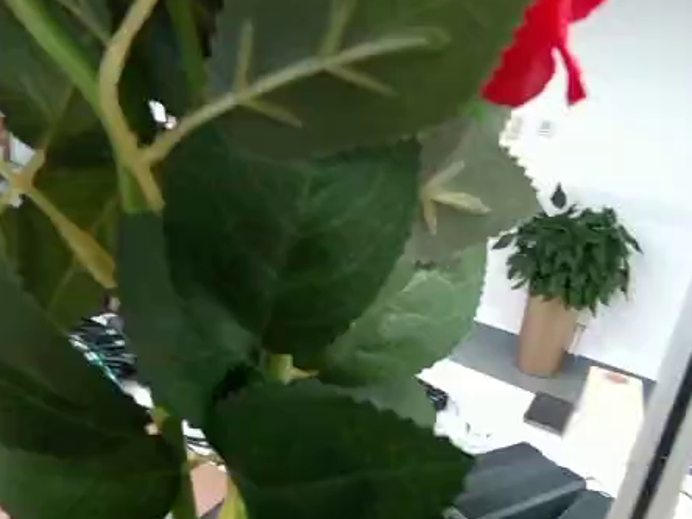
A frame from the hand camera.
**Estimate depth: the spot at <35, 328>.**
6.5cm.

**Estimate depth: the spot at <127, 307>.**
6.8cm.

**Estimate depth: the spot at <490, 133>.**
9.0cm.

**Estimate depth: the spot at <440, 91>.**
6.3cm.

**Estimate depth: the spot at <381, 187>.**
6.9cm.

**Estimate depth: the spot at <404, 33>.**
6.2cm.

